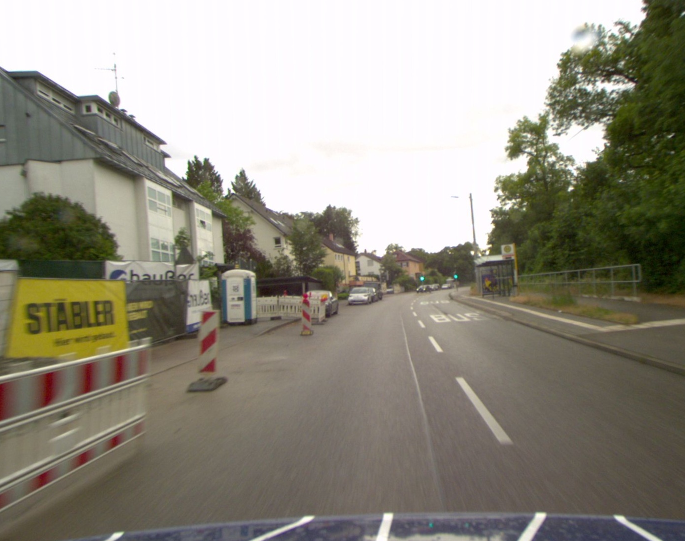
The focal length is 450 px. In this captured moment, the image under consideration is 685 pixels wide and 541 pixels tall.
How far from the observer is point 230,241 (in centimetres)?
3984

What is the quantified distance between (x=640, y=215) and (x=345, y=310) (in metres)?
19.2

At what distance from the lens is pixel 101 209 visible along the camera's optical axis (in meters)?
23.4

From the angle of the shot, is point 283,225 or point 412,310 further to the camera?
point 283,225

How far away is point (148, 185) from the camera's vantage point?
26.8 m

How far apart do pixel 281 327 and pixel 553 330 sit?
1035 centimetres

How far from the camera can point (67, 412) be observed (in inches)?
149

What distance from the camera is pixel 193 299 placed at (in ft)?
54.0

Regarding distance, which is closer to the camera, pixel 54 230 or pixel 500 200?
pixel 54 230

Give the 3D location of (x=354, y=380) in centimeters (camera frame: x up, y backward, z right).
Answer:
(-198, -807, 25)

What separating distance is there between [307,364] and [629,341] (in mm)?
7307

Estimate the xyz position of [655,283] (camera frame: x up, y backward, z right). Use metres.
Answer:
(-0.57, -17.65, 13.20)

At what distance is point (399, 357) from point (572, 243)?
20.4 metres

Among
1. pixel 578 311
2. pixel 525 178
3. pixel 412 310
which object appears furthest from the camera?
pixel 525 178

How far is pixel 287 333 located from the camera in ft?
55.9

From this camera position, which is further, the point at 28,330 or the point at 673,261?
the point at 673,261

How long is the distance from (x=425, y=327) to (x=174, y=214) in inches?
809

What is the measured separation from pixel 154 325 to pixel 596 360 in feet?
37.4

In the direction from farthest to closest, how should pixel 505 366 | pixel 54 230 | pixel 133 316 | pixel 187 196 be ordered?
pixel 187 196, pixel 54 230, pixel 133 316, pixel 505 366

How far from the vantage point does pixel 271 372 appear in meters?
9.31

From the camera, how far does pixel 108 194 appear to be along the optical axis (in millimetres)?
24085

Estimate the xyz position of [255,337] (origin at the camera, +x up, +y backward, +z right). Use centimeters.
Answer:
(-232, -1568, -287)

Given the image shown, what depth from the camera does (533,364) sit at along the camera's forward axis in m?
8.40
